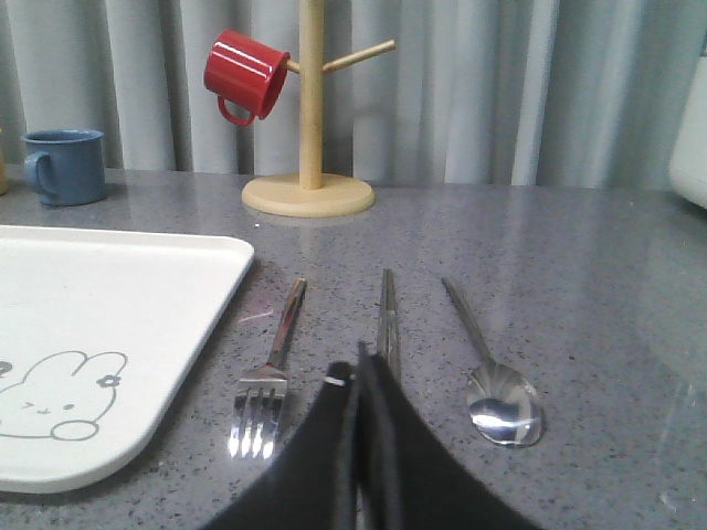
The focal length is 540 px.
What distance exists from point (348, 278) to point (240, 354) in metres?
0.13

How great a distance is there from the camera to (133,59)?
0.67 metres

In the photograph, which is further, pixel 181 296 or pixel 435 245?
pixel 435 245

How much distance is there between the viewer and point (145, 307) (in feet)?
1.17

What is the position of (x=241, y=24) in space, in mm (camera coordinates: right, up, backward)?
(-136, 284, -685)

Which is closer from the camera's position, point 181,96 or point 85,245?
point 85,245

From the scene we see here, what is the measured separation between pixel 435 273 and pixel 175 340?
0.21 meters

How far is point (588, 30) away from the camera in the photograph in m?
0.64

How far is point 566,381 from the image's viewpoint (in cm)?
29.7

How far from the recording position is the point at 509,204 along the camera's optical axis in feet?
2.03

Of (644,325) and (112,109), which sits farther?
(112,109)

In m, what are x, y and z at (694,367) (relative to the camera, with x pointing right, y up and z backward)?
(0.197, -0.066, -0.314)

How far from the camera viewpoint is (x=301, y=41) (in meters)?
0.56

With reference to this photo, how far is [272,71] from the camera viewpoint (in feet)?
1.78

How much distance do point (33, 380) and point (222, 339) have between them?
0.10 m

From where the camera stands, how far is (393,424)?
0.280 feet

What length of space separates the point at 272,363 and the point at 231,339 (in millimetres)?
38

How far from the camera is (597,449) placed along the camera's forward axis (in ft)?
0.81

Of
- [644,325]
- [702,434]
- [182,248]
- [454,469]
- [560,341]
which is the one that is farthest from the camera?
[182,248]

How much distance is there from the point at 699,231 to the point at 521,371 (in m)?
0.36

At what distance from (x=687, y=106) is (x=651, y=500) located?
0.51 m

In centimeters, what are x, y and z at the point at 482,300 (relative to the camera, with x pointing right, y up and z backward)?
(9.3, -3.4, -38.5)

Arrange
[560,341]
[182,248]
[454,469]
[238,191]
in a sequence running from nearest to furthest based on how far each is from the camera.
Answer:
[454,469]
[560,341]
[182,248]
[238,191]
